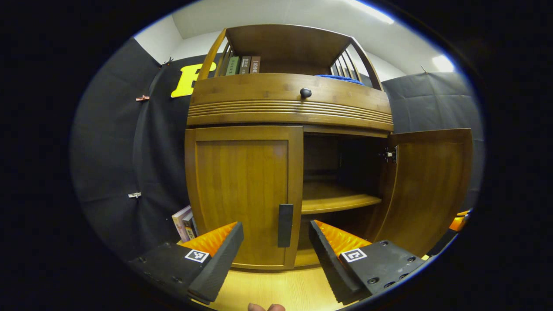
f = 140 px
### Is the wooden shoe cabinet at (289,108) more distant from the camera than 700 mm?
No

### How far back from the lens is the blue cloth at (339,78) (millimeters)? Leave out the unit.
377

### How much larger is the depth of the inner shelf at (336,201) than that of the dark vertical handle at (285,225) (millimeters)? Leave out the unit.
95

